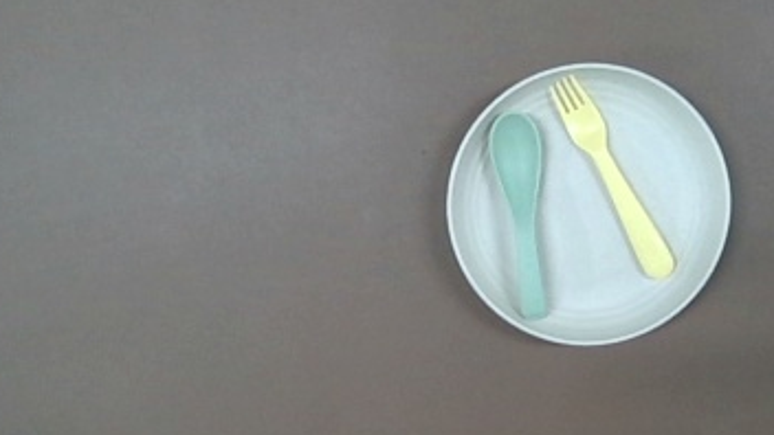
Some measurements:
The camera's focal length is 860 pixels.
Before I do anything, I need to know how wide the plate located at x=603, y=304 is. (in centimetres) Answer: Just about 20.2 centimetres.
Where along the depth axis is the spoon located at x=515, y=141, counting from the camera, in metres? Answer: I'd say 0.608 metres.
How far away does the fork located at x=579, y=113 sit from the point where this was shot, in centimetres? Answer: 61.2 centimetres from the camera.
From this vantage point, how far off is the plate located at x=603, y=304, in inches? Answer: 24.8 inches or so.
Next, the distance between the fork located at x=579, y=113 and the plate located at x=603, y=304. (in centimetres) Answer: Roughly 14.1 centimetres in a straight line.
